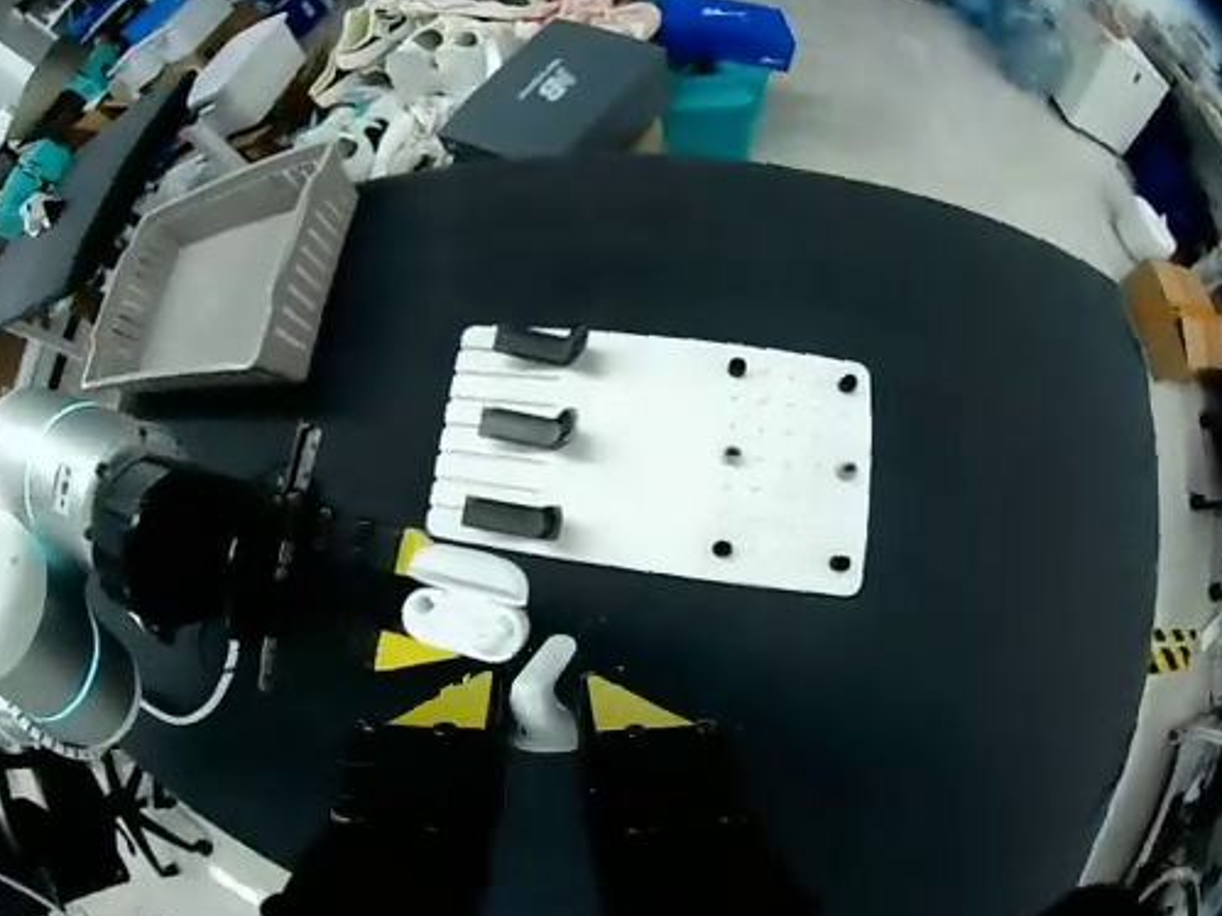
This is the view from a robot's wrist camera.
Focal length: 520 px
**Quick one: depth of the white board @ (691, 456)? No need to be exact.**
32 cm.

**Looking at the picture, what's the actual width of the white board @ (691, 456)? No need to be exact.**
16 cm.

